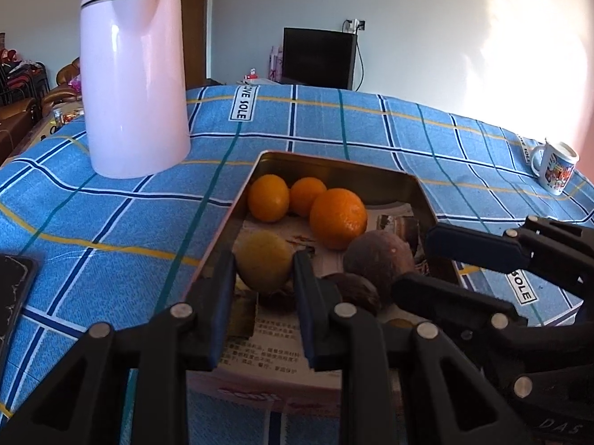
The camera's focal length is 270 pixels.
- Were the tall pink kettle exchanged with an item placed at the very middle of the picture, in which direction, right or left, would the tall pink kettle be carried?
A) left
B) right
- B)
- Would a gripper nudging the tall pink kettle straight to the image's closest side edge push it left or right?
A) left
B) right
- A)
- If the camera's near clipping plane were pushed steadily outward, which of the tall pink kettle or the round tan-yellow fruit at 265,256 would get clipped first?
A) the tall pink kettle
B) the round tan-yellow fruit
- B)
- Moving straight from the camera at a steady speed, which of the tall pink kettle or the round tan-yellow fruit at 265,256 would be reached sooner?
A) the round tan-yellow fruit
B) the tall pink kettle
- A)
